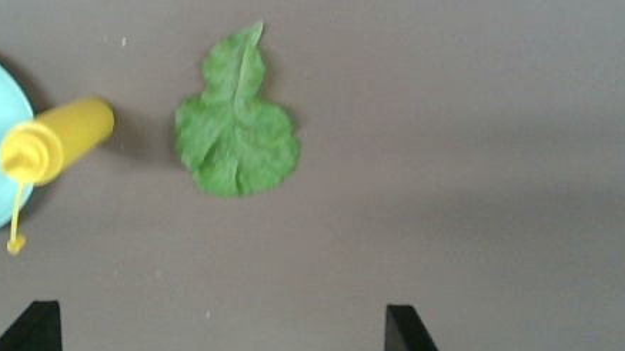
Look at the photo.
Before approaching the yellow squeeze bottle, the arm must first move 5.7 inches to the left and 0.5 inches up.
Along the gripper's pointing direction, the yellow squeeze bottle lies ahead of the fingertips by 9.5 inches.
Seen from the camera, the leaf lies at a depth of 21.1 inches.
